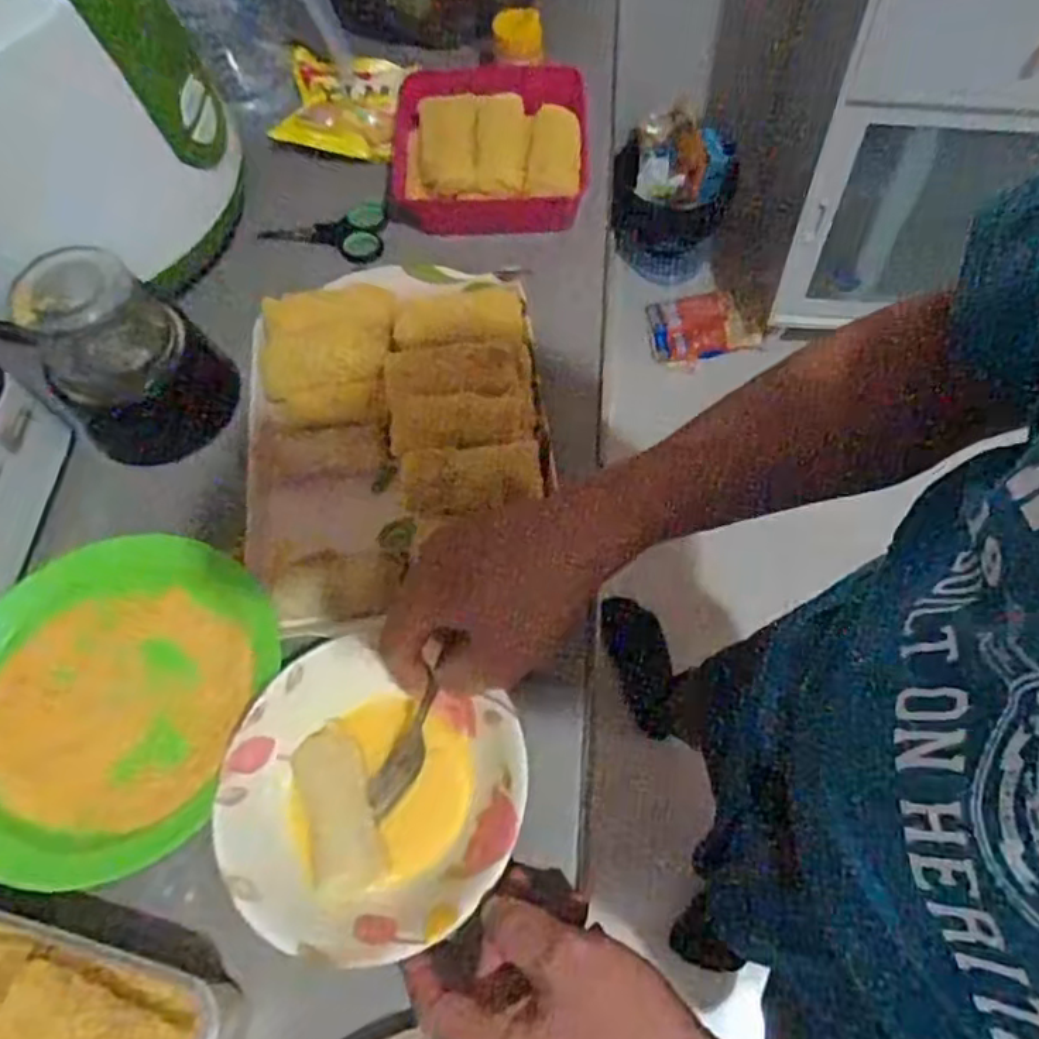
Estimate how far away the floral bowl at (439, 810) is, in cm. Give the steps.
Opposite edges: (352, 634), (352, 968)
Physical span ≈ 19.2 cm
Span in pixels = 968 - 634 = 334 px
Focal length ≈ 810 px
Depth = focal length · physical span / span in pixels = 810 · 19.2 / 334 = 46.6 cm
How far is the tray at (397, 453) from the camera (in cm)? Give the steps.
Opposite edges: (362, 270), (360, 628)
Physical span ≈ 25.2 cm
Span in pixels = √((362 - 360)² + (628 - 270)²) = 358 px
Depth = focal length · physical span / span in pixels = 810 · 25.2 / 358 = 57.0 cm
